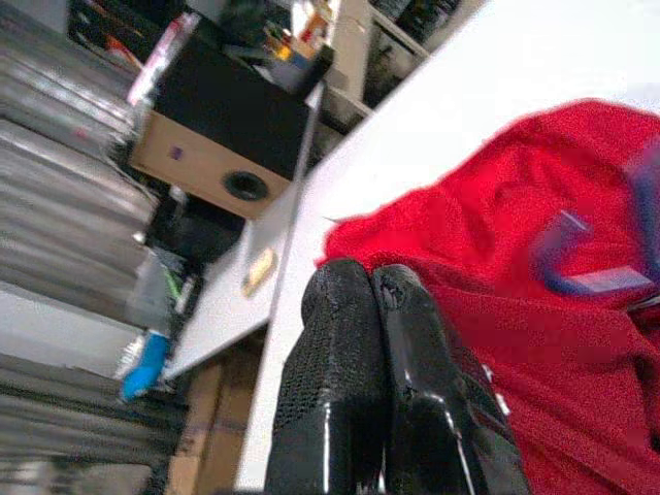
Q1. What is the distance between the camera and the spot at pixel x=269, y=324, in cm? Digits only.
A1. 73.6

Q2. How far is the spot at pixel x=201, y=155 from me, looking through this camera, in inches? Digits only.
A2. 34.6

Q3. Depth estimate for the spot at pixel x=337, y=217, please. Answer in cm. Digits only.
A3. 63.4

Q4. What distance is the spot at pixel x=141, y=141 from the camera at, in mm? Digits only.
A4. 872

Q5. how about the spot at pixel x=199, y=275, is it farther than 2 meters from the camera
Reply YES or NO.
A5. NO

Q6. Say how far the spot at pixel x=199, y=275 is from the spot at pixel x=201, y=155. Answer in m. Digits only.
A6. 0.438

